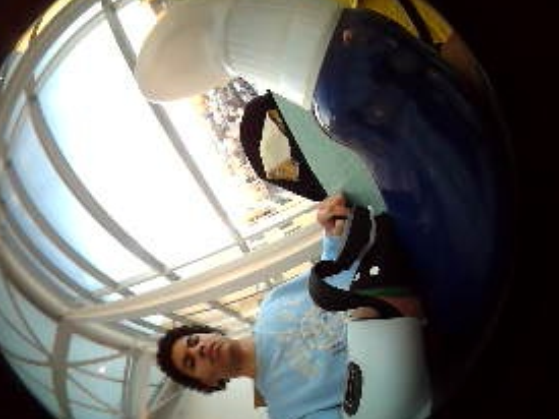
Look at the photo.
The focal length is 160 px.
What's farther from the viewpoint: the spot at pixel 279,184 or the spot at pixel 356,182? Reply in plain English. Of the spot at pixel 279,184 and the spot at pixel 356,182, the one farther from the camera is the spot at pixel 279,184.
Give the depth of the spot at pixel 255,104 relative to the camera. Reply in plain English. The depth of the spot at pixel 255,104 is 630 millimetres.
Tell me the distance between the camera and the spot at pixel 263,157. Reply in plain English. By my estimate, the spot at pixel 263,157 is 680 millimetres from the camera.
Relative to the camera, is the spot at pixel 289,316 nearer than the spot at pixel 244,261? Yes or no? yes
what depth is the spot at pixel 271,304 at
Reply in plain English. In camera coordinates, the spot at pixel 271,304 has a depth of 464 millimetres.
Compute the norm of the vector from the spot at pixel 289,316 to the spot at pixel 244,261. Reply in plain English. Going straight from the spot at pixel 289,316 to the spot at pixel 244,261 covers 1221 millimetres.
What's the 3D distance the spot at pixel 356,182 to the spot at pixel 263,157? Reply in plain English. Measured in 3D, the distance from the spot at pixel 356,182 to the spot at pixel 263,157 is 486 millimetres.
